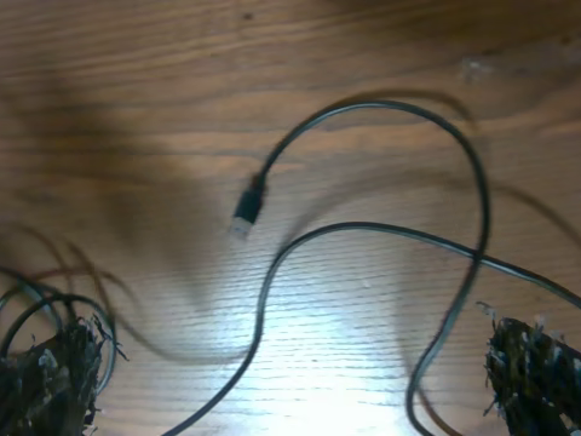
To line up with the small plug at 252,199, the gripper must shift left.
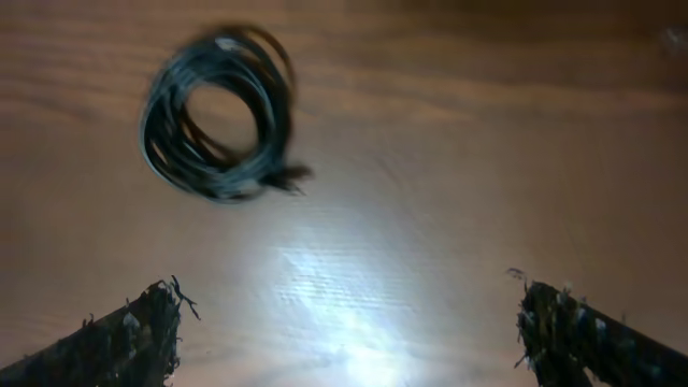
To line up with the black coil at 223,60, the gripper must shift left.
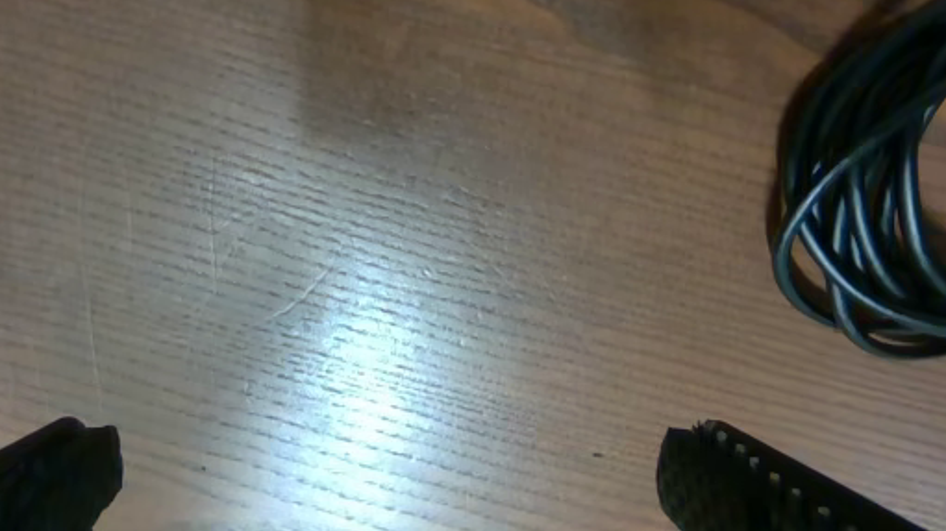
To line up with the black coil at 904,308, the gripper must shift right.
